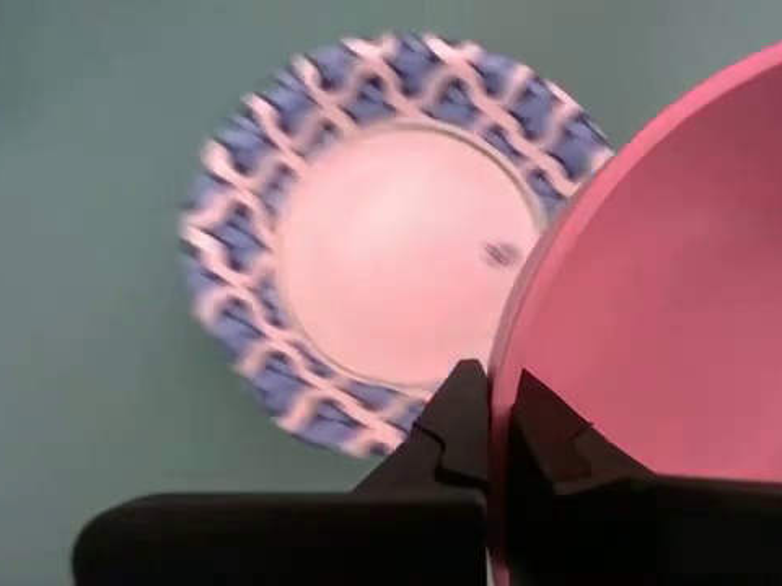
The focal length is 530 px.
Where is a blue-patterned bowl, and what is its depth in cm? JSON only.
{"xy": [365, 96], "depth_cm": 23.9}
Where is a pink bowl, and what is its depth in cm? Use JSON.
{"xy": [724, 318], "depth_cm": 13.4}
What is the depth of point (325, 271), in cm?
24.2
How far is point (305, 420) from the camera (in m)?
0.20
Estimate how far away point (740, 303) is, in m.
0.13
